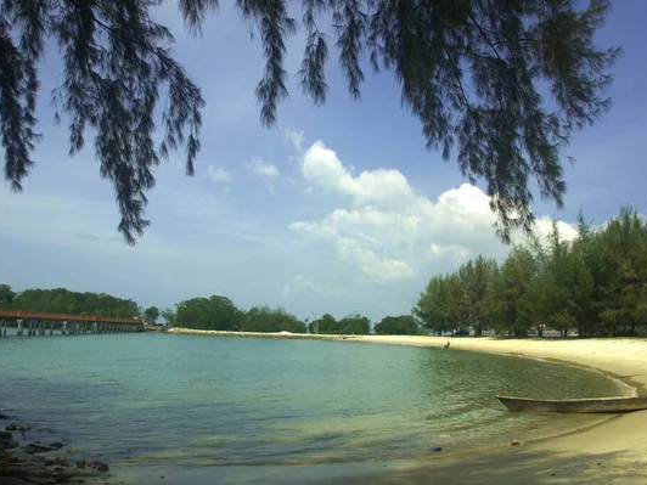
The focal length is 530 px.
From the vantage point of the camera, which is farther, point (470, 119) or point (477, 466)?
point (477, 466)

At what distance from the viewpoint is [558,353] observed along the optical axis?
41.8 m

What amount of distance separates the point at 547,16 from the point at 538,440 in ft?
29.2

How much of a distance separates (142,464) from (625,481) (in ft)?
25.8

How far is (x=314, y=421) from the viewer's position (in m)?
15.3

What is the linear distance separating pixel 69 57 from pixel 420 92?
4.01 metres

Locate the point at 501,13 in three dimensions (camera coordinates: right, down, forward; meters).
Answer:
(1.72, -2.20, 5.17)

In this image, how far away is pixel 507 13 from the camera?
5.14 m

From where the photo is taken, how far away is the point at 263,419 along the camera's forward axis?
15.5m

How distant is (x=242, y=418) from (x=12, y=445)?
6470 mm

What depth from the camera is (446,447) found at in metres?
11.2

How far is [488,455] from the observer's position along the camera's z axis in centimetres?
983

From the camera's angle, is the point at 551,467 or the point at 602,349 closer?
the point at 551,467

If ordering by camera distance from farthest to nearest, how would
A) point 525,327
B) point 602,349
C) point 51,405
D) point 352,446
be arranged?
point 525,327 → point 602,349 → point 51,405 → point 352,446

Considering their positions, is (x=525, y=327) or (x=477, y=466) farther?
(x=525, y=327)

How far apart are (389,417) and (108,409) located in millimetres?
9028

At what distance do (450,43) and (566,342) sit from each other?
153 ft

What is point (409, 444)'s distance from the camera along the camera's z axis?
38.6 feet

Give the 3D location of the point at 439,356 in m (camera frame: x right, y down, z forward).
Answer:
(10.53, 10.37, 48.63)

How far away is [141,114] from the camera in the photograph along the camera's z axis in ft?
20.5

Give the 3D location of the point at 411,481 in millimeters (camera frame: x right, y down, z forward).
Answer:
(1270, 3453, 7723)

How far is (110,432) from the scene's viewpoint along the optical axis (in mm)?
13365

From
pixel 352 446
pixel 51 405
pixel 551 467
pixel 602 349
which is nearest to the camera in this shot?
pixel 551 467
